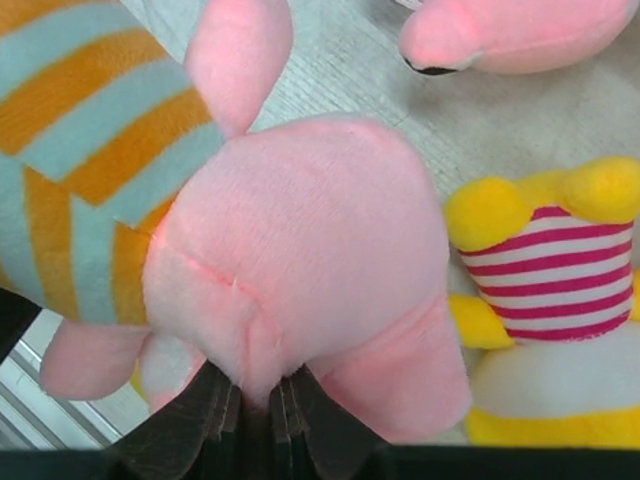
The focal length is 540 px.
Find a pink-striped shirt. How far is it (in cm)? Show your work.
Position in the image: (557, 281)
Edge pixels: (546, 207), (546, 341)
Span in pixels = 341 - 207 = 134 px
Actual span ≈ 6.5 cm
Distance = focal length · actual span / span in pixels = 540 · 6.5 / 134 = 26.2 cm
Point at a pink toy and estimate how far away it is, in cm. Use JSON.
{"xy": [490, 14], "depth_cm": 24.0}
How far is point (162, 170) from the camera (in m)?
0.12
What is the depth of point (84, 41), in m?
0.11
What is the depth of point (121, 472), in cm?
3.3
